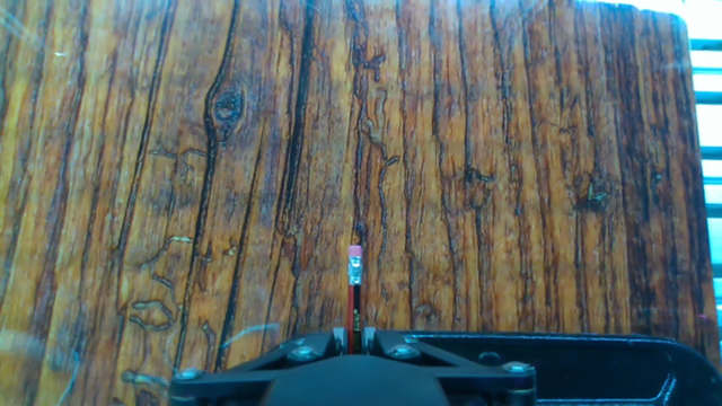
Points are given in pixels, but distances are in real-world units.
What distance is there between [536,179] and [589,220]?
1.69 inches

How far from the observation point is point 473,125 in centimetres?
34.5

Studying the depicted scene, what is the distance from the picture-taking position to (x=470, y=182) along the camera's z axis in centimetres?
33.7

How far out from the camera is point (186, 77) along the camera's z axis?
341 millimetres

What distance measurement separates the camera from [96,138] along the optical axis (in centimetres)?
33.2

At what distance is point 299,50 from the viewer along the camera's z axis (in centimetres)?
34.9

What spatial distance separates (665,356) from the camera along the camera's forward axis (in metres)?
0.309

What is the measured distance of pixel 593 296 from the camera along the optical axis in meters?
0.327

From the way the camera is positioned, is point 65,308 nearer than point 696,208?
Yes

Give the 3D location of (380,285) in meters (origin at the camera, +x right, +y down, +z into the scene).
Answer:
(0.010, 0.055, 0.322)

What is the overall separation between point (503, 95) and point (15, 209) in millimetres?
324

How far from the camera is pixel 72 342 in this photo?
0.308 meters

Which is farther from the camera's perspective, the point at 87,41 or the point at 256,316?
the point at 87,41

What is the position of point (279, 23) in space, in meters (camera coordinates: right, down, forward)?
(-0.059, -0.121, 0.352)

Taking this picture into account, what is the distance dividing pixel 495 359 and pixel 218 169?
8.27 inches

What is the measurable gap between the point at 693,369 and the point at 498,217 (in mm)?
145

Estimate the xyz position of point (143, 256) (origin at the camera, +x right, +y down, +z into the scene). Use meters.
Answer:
(-0.137, 0.036, 0.318)

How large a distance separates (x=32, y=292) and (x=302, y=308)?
0.539 ft

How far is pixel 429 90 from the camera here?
0.348 m

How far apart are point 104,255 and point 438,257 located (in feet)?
0.686

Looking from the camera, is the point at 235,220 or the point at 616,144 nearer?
the point at 235,220
